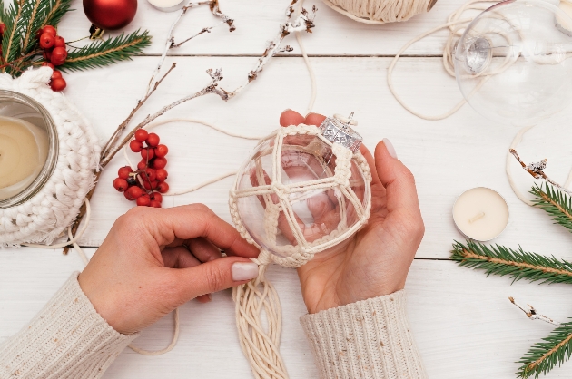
distance from camera to the fir sprig at (106, 52) (centimetres)?

55.1 cm

From this vantage point, how far off is the clear glass ball ornament at (300, 194) (centimetres)?

45.0 cm

The silver ornament cap at (341, 131) or the tea light candle at (480, 214): which one is nearer the camera?

the silver ornament cap

